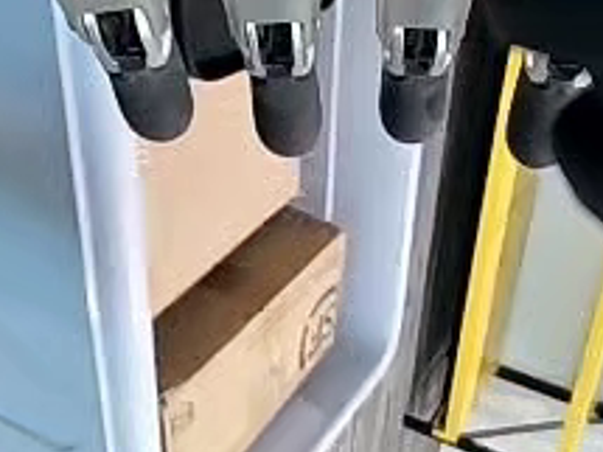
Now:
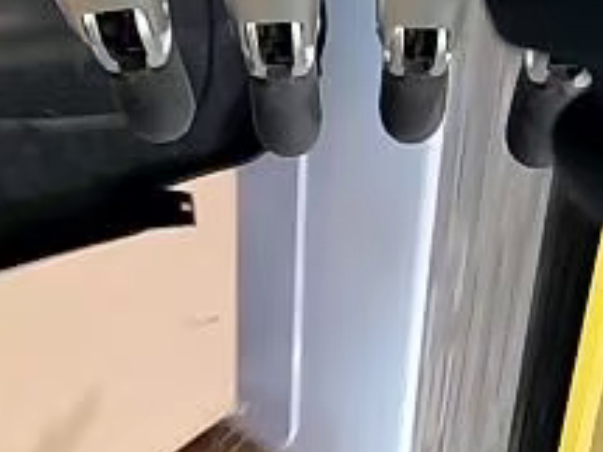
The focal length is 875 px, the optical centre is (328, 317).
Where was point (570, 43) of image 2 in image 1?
on the gripper
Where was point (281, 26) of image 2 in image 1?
on the gripper
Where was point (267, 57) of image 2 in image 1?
on the gripper
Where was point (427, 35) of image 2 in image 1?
on the gripper
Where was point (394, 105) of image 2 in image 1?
on the gripper
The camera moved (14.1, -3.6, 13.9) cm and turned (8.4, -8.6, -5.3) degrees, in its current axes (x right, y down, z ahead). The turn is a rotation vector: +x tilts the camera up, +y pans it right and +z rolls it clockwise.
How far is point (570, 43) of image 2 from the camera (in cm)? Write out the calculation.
In image 1: it moves with the camera, so can't triangulate
Estimated depth ≈ 6.3 cm
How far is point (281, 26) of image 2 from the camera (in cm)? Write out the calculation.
In image 1: it moves with the camera, so can't triangulate
Estimated depth ≈ 16.2 cm
